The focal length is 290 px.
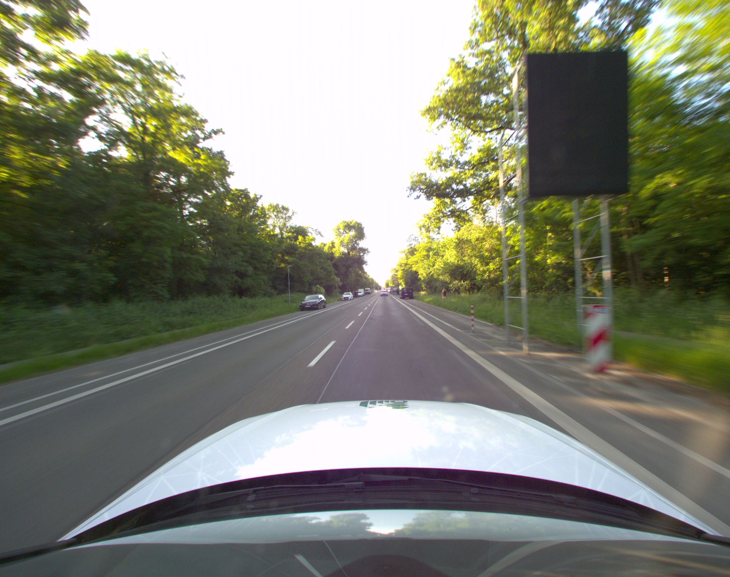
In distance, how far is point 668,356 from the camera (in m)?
4.89

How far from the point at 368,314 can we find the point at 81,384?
13.9 m

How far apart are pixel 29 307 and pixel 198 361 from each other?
1363 cm

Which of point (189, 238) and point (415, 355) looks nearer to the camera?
point (415, 355)

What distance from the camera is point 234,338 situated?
447 inches

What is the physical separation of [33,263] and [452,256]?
35868 millimetres

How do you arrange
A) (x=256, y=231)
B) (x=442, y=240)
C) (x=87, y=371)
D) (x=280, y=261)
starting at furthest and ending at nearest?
(x=442, y=240)
(x=280, y=261)
(x=256, y=231)
(x=87, y=371)

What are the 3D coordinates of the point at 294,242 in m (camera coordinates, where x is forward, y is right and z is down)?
(58.15, -13.67, -8.84)

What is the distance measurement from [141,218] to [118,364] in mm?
13487

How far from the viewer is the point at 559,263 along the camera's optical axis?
63.5ft

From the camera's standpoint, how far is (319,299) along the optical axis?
95.7 feet

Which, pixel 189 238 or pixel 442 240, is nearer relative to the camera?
pixel 189 238

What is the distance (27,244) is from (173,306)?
7.06 metres

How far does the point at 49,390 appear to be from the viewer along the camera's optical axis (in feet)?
18.8

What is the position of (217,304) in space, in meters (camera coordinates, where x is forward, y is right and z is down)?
(24.27, -11.80, 1.27)

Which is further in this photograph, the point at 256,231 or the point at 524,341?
the point at 256,231

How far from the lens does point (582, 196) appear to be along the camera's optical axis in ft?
20.9

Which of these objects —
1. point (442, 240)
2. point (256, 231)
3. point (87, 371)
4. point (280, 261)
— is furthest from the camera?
point (442, 240)

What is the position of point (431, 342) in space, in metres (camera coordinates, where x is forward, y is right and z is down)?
(8.28, 1.90, 1.53)

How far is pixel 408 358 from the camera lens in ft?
21.3

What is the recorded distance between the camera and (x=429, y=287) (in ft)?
212

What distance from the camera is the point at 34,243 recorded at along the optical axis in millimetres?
15792

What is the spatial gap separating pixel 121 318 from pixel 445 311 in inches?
727
